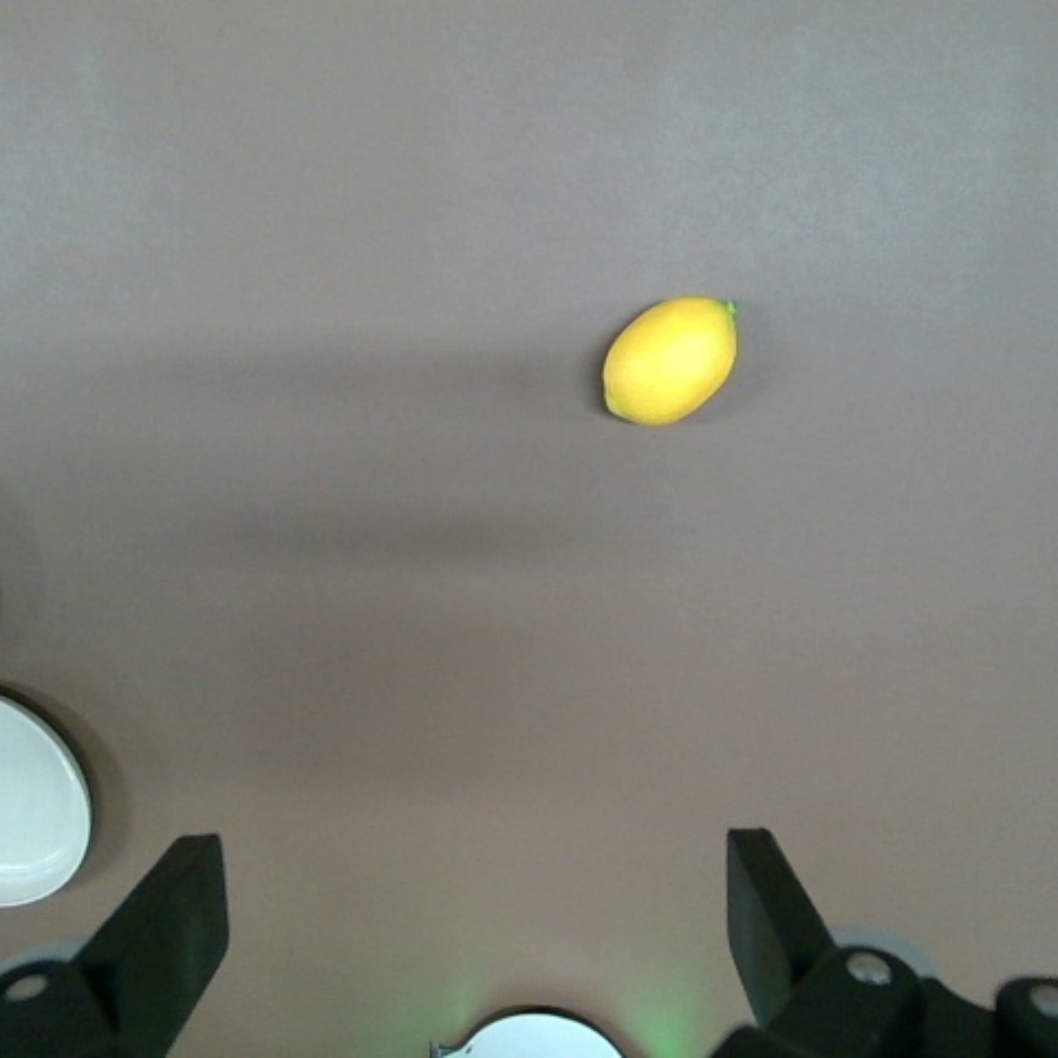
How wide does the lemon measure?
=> 2.8 in
